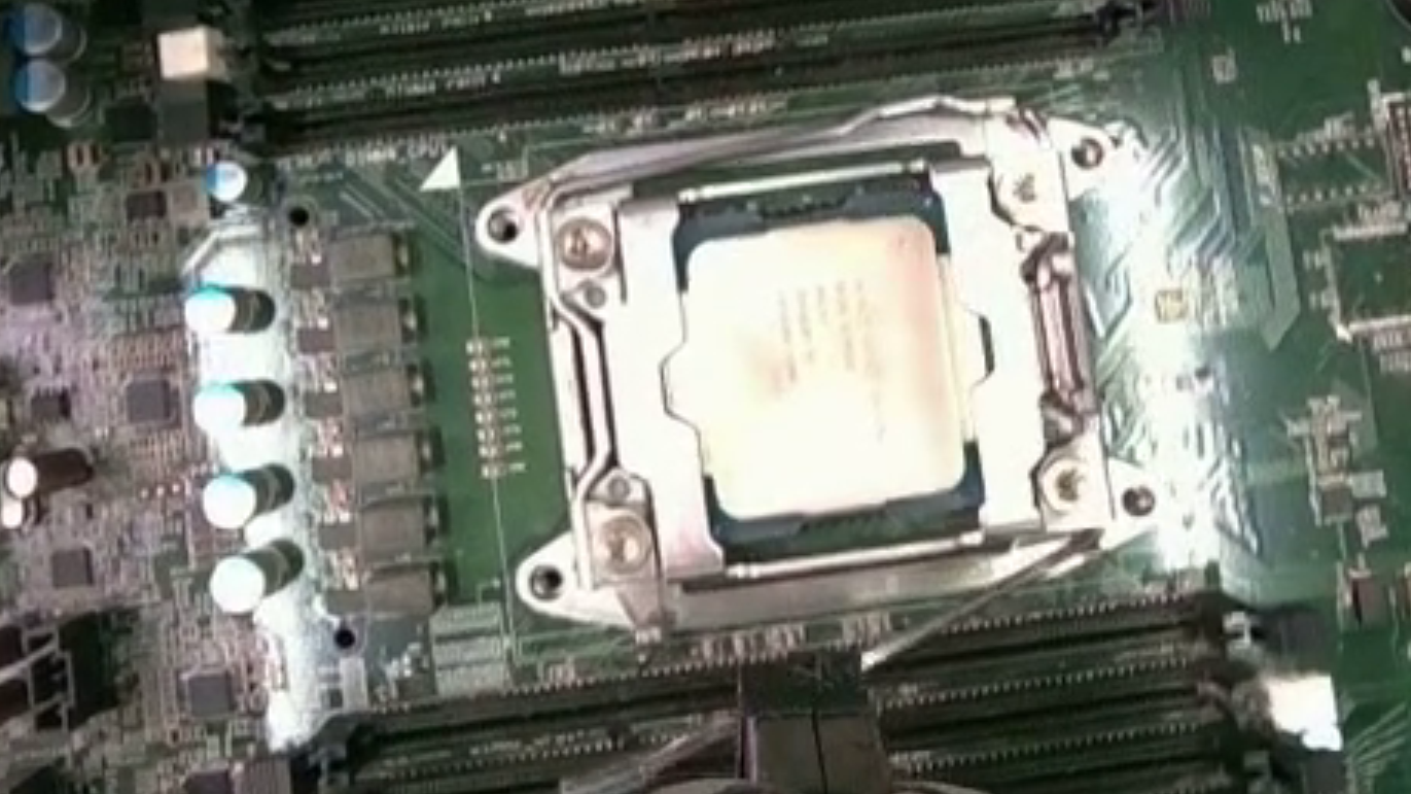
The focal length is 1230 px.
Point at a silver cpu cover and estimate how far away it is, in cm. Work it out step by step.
Pixel: (816, 325)
Edge pixels: (557, 395), (1088, 334)
Span in pixels = √((1088 - 557)² + (395 - 334)²) = 534 px
Real span ≈ 8.3 cm
Depth = focal length · real span / span in pixels = 1230 · 8.3 / 534 = 19.1 cm
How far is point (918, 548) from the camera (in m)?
0.188
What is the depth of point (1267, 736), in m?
0.182
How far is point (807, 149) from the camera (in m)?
0.194
